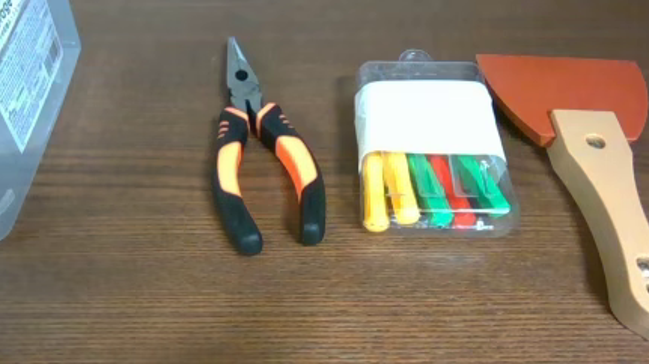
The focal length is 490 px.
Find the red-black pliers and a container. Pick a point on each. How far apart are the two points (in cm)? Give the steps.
Red-black pliers: pixel (247, 116), depth ≈ 27.9 cm
Container: pixel (435, 179), depth ≈ 23.2 cm
Offset across the image ≈ 10.1 cm
Depth offset = 27.9 − 23.2 = 4.7 cm
Straight-line distance = √(offset across the image² + depth offset²) = √(10.1² + 4.7²) = 11.1 cm
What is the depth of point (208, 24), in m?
0.344
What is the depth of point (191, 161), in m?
0.268
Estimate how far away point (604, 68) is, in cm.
29.7
